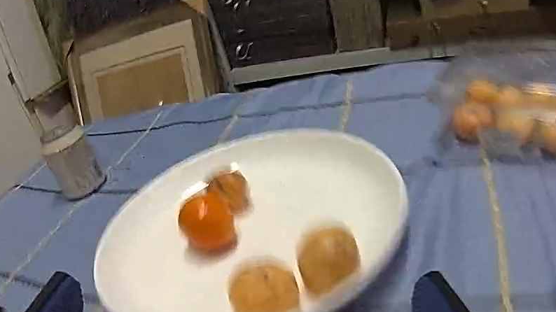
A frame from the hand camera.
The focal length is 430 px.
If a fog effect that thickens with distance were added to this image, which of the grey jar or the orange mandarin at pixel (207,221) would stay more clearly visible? the orange mandarin
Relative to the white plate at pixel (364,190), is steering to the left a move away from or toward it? away from
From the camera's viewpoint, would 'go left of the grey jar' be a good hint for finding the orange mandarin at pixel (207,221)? no
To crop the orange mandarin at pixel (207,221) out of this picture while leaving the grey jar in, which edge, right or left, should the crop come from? right
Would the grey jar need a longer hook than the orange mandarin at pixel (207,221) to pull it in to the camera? yes
